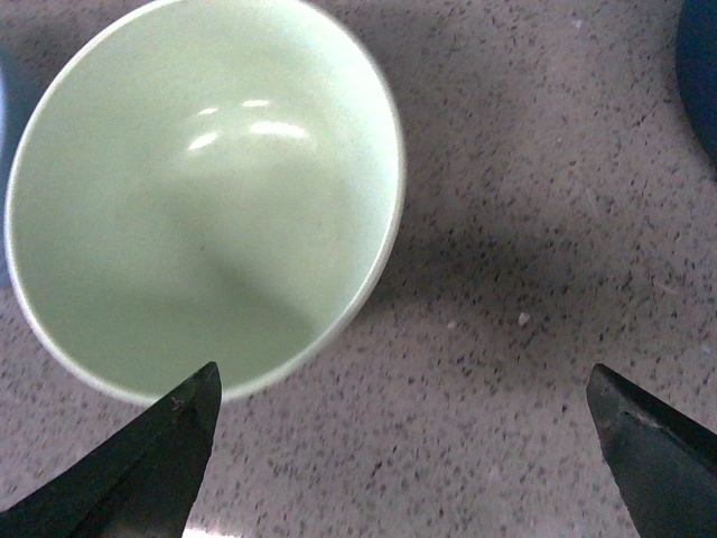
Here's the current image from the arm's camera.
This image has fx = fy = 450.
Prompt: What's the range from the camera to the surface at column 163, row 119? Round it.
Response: roughly 18 cm

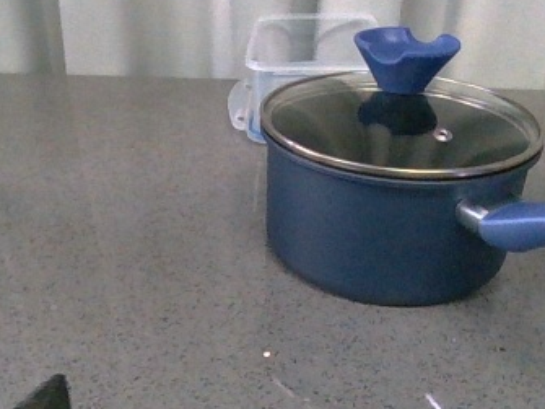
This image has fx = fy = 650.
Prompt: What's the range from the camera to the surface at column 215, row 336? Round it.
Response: roughly 35 cm

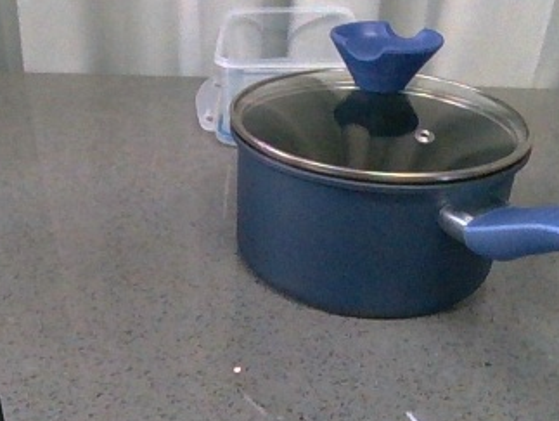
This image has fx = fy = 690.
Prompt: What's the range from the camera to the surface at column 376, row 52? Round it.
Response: roughly 39 cm

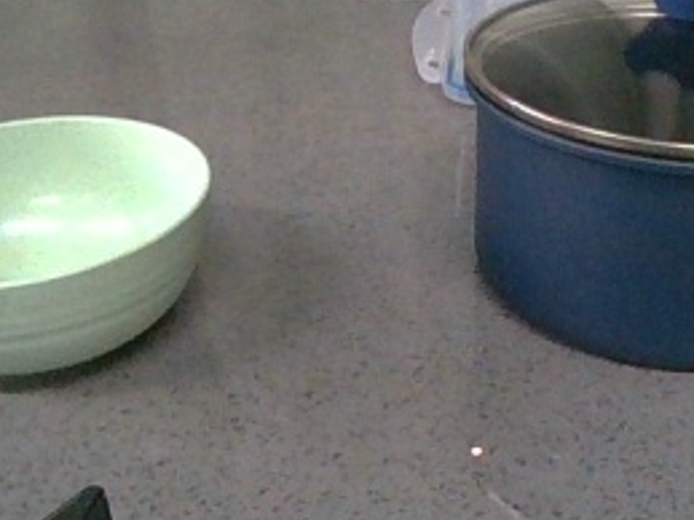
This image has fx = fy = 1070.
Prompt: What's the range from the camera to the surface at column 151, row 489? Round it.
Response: roughly 34 cm

